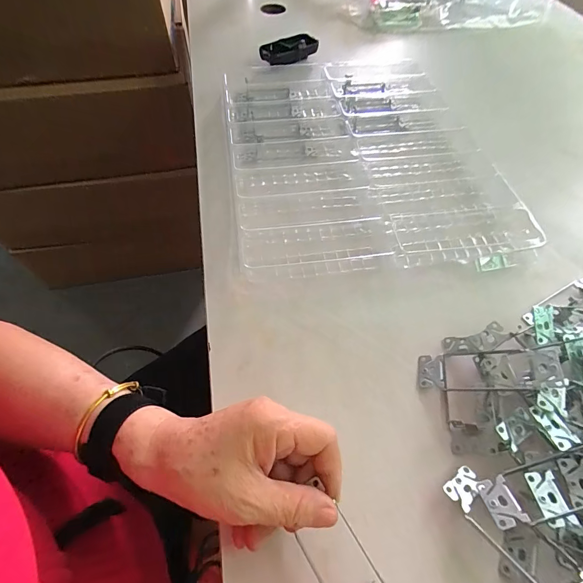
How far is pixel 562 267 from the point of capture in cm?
39.1

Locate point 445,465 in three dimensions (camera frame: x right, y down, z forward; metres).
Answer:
(0.124, 0.141, 0.282)

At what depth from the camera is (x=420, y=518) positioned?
0.260 metres

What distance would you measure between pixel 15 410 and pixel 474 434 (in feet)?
1.190

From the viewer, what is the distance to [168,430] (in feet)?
0.785

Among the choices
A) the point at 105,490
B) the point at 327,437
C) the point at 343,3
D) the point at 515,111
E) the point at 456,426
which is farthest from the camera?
the point at 343,3

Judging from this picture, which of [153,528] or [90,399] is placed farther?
[153,528]

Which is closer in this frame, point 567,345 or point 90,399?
point 90,399

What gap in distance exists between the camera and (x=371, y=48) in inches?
28.47

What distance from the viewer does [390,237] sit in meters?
0.416

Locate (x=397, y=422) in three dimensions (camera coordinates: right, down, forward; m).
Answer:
(0.092, 0.113, 0.300)

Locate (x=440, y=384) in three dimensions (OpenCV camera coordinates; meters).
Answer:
(0.132, 0.083, 0.309)

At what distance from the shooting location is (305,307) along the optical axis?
0.359 m

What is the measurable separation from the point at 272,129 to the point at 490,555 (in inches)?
20.84

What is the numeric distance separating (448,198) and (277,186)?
8.88 inches

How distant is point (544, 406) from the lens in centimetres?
26.3

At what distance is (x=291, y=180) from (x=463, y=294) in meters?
0.255

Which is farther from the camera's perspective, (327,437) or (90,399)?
(90,399)

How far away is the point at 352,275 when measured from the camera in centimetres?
38.5

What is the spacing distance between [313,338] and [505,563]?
0.218 m

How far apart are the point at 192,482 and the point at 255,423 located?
0.168ft

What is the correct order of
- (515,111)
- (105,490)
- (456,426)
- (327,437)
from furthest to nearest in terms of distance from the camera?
(515,111) → (105,490) → (456,426) → (327,437)

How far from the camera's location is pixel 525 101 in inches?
23.11
